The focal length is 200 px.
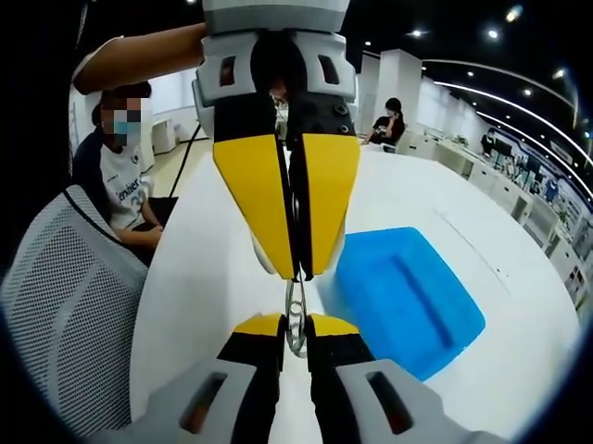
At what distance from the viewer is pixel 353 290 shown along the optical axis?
182mm

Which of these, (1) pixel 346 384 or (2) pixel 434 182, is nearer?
(1) pixel 346 384

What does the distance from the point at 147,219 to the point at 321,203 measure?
0.862 m

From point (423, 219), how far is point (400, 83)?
431.4 centimetres

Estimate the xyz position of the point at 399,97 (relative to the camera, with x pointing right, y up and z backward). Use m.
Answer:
(2.133, 2.709, -3.072)

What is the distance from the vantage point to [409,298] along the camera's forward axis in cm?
20.1

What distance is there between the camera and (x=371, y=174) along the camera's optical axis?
0.525 meters

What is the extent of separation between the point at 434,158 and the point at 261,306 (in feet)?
10.893

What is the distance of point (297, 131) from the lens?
2.49 inches

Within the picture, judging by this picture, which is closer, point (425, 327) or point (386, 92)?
point (425, 327)

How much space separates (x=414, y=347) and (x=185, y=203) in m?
0.424

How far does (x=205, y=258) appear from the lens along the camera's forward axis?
0.772 feet

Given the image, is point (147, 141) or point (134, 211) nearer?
point (134, 211)

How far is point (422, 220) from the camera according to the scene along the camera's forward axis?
0.350 meters

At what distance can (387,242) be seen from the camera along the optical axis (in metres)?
0.233

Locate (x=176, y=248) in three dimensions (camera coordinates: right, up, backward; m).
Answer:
(-0.175, -0.032, -0.242)

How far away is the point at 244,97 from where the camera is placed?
0.199 feet

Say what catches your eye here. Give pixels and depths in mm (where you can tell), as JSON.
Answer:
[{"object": "slim metal tweezers", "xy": [295, 310]}, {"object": "blue container", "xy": [408, 296], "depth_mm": 203}]
